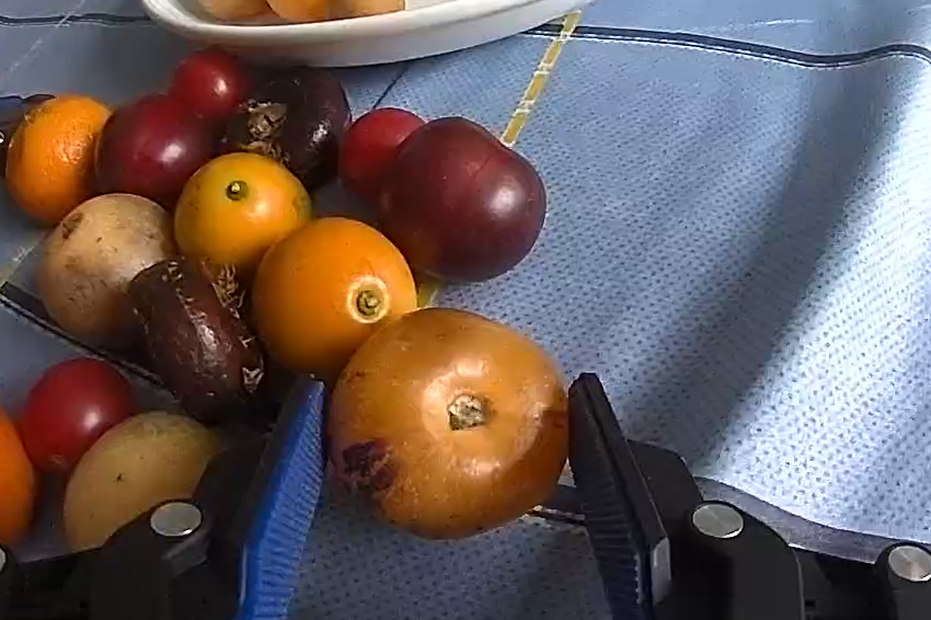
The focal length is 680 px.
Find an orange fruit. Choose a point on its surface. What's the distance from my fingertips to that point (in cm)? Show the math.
Where the fingertips would meet: at (456, 408), depth ≈ 12.9 cm
Orange fruit: at (333, 284), depth ≈ 13.6 cm
Ahead = object depth − fingertip depth = 13.6 − 12.9 = 0.7 cm
Right of the fingertips ≈ -2.5 cm
Down from the fingertips ≈ -2.4 cm
Straight-line distance = √(ahead² + right² + down²) = √(0.7² + (-2.5)² + (-2.4)²) = 3.5 cm
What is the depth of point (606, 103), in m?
0.207
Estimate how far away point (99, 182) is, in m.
0.191
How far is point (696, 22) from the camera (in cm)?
22.9
